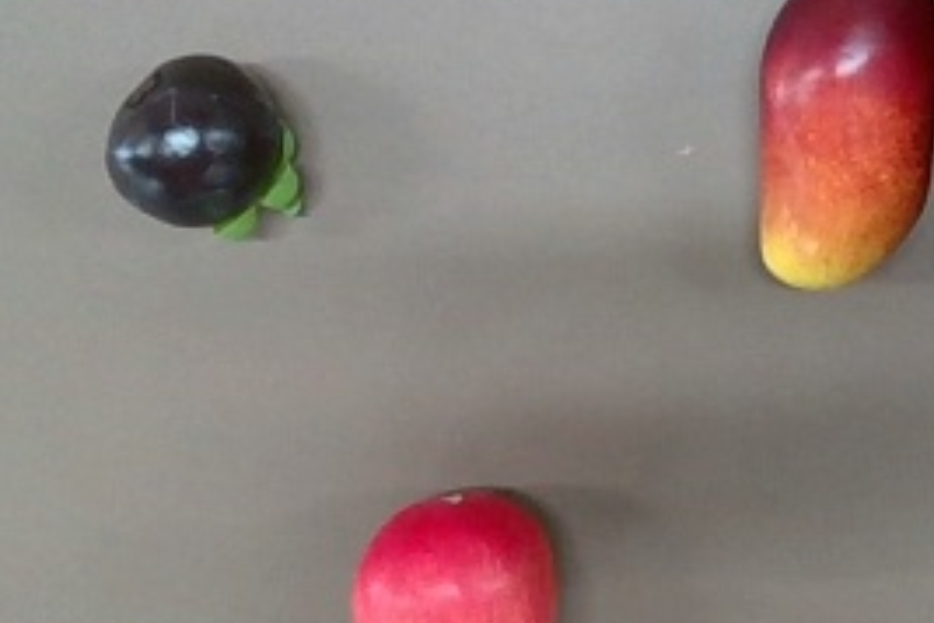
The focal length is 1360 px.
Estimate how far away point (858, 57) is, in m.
0.45
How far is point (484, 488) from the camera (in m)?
0.54
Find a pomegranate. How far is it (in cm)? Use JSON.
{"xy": [456, 600], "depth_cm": 48.4}
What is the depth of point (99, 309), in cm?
53.7
